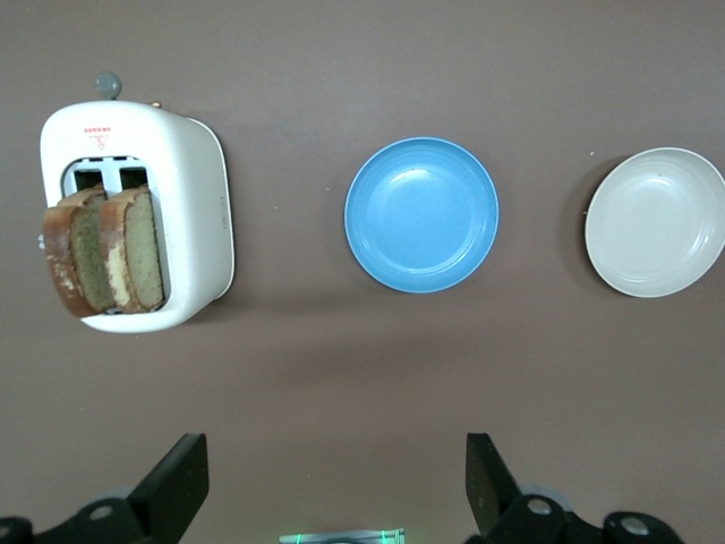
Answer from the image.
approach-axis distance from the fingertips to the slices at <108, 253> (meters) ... 0.190
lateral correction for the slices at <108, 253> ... left
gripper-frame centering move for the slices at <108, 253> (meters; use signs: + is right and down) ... [-0.196, -0.065]
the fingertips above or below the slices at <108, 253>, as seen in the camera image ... below
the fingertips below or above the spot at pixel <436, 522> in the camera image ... above
